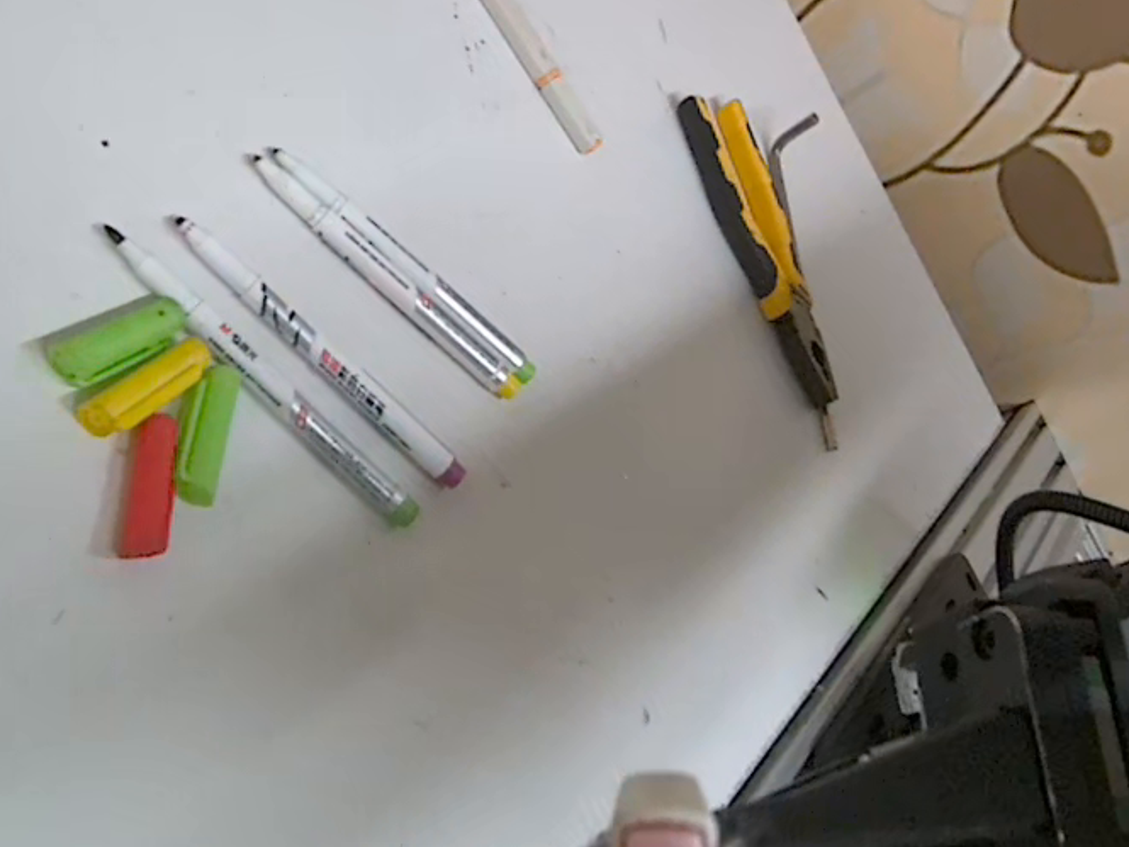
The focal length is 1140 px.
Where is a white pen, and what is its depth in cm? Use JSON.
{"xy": [321, 438], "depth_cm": 38.9}
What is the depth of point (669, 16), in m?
0.678
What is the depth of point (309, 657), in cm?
36.1
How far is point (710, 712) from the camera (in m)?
0.481
